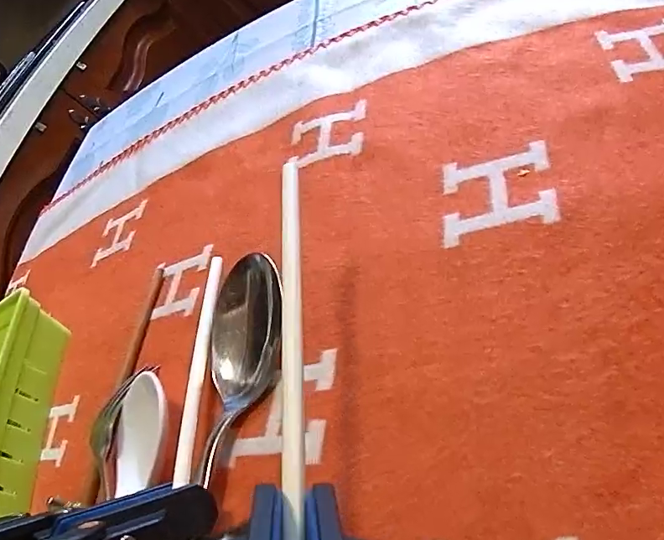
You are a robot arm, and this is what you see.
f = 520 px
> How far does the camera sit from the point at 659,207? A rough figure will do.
153 mm
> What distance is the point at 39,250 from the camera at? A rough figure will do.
438 mm
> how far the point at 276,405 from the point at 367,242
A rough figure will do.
76 mm
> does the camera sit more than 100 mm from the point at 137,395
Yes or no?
yes
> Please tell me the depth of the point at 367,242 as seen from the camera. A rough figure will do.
214 mm
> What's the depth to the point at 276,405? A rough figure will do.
191 mm
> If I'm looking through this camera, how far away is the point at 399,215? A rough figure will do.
213 mm
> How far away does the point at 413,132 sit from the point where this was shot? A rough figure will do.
238 mm
